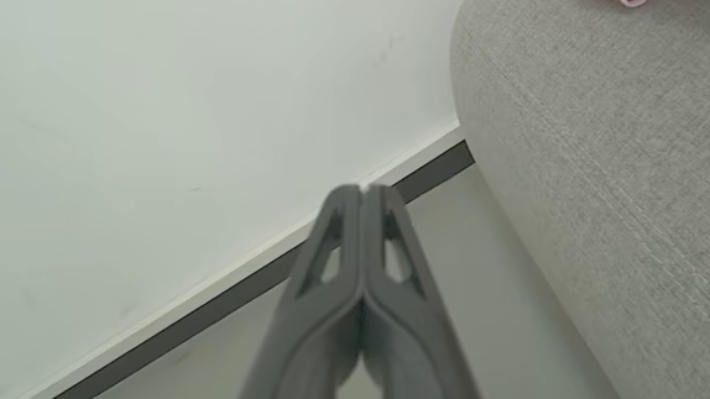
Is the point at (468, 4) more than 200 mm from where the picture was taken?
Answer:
yes
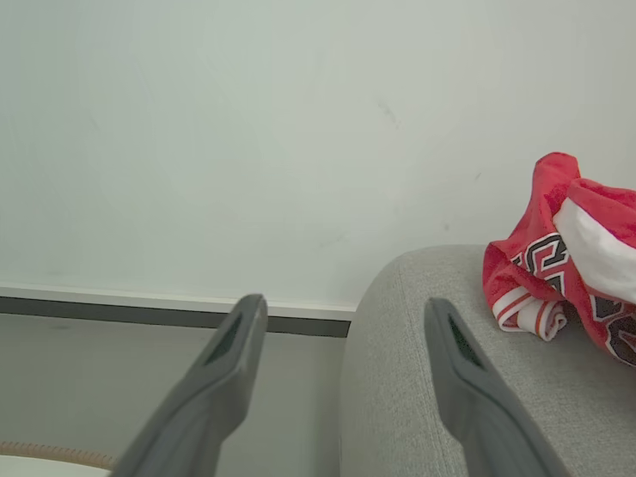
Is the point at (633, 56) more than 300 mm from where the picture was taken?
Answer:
yes
